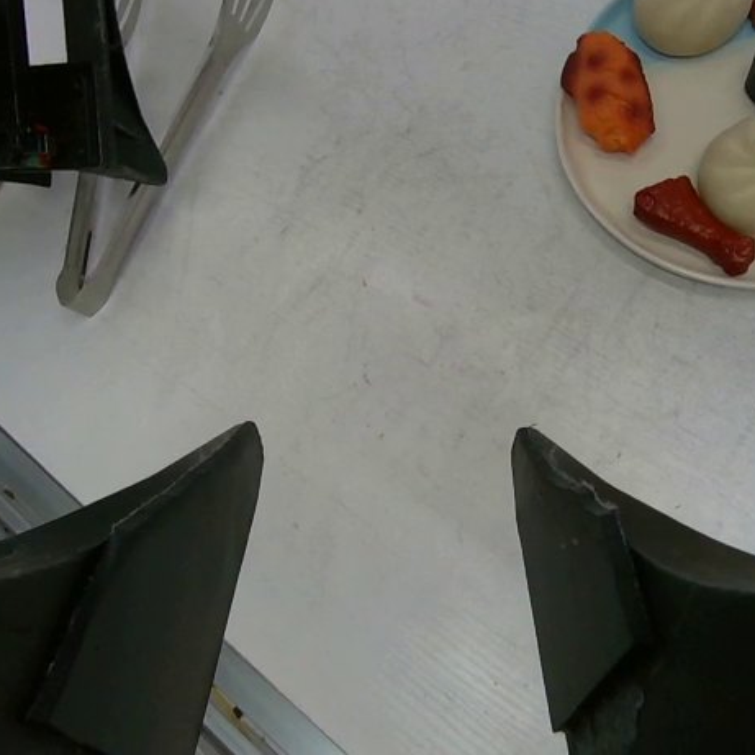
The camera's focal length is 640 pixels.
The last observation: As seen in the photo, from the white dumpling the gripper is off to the left.
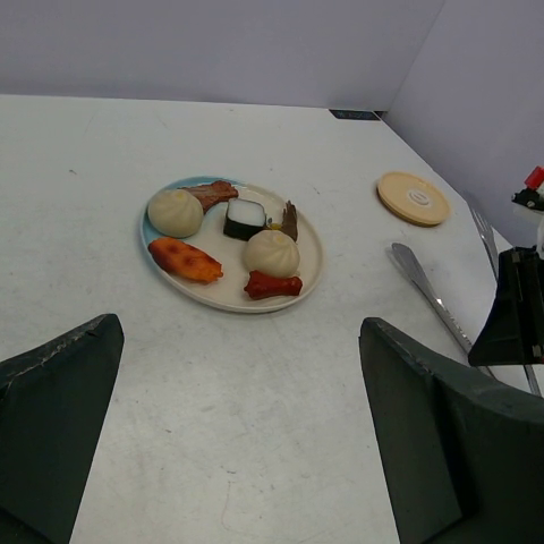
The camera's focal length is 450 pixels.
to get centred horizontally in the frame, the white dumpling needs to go right.
